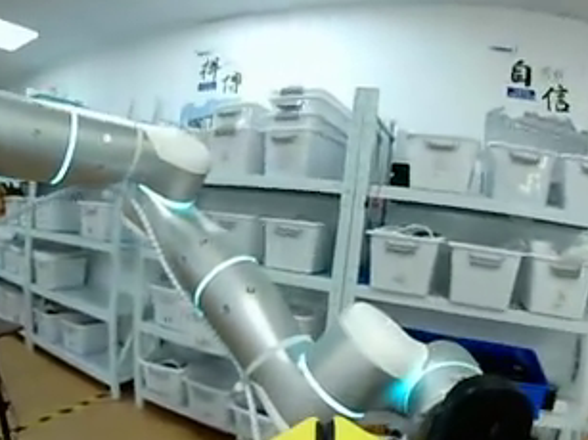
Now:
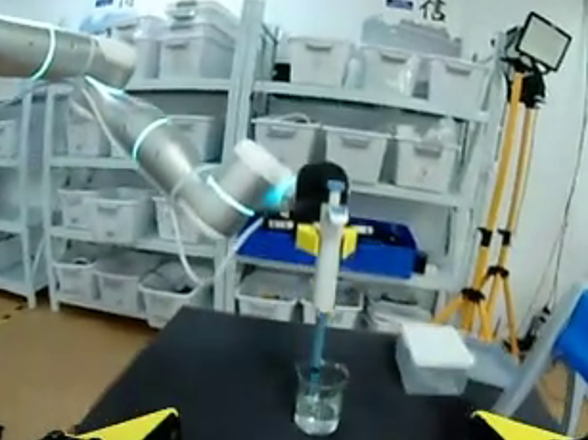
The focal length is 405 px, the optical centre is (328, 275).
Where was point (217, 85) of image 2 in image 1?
[328, 186]
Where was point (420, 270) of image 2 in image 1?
[549, 407]
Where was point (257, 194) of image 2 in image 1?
[371, 388]
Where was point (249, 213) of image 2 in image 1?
[355, 415]
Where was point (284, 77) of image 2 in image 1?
[403, 180]
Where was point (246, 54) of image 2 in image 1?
[359, 152]
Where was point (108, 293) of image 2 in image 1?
[196, 403]
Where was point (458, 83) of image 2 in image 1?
out of view
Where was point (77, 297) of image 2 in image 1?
[163, 399]
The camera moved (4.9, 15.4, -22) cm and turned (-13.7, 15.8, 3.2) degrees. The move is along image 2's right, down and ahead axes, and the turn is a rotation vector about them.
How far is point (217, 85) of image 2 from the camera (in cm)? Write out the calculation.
Match in image 1: (328, 186)
Lens distortion: too large to triangulate
Estimated depth: about 170.4 cm
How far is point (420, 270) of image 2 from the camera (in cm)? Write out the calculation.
Match in image 1: (549, 407)
Lens distortion: too large to triangulate
Estimated depth: about 200.1 cm
